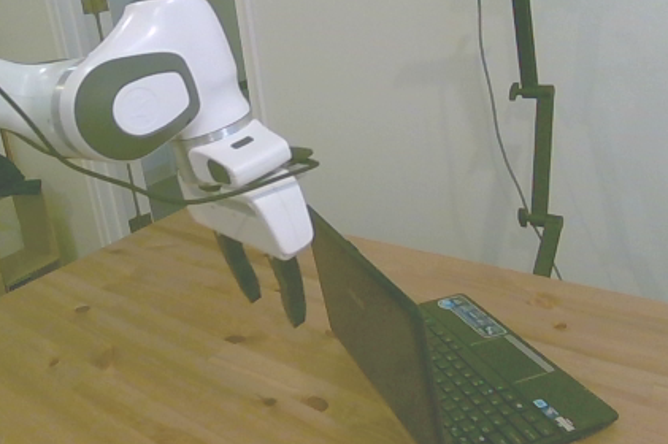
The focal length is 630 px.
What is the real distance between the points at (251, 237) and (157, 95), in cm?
17.3
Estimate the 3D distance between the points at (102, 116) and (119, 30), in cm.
9.0
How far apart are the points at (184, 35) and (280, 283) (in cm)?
25.6
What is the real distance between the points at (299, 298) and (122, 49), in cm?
30.1
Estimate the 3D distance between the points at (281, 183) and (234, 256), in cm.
16.7
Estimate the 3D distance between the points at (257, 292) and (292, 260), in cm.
12.1
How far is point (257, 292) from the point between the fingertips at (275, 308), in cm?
4.1
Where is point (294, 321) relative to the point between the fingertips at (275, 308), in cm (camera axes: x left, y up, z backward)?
-2.1, -0.1, 4.4
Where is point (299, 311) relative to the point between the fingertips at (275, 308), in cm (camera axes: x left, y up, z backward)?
-2.6, 0.9, 4.3
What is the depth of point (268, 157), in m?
0.561
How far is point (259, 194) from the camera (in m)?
0.553
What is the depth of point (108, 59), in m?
0.516
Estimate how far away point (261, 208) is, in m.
0.552
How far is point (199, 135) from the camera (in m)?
0.578
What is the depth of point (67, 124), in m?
0.514
